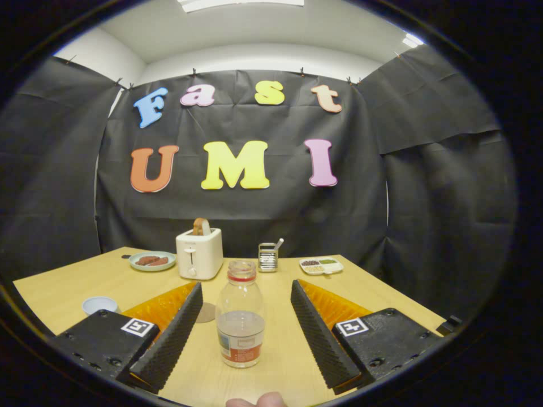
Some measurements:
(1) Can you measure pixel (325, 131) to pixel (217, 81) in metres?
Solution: ~0.815 metres
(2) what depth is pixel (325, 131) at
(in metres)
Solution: ~0.976 metres
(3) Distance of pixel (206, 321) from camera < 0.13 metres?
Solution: no
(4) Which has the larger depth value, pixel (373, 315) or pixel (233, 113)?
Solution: pixel (233, 113)
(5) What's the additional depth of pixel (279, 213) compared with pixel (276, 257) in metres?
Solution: ~0.292 metres
